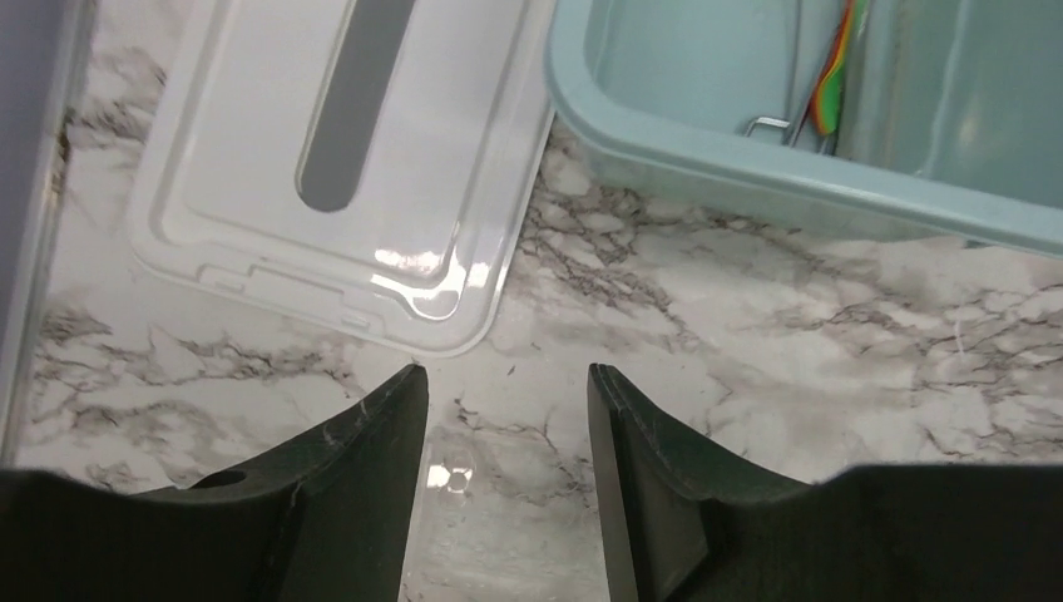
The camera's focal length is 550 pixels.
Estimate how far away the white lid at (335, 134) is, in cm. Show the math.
Actual size: about 21.2 cm
Edge pixels: (167, 86), (530, 190)
Apparent size = sqrt((530 - 167)^2 + (190 - 86)^2) = 378 px
Depth = focal length * actual size / apparent size = 550 * 21.2 / 378 = 30.8 cm
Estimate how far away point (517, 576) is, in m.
0.311
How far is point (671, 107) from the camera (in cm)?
31.3
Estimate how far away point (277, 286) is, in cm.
30.0
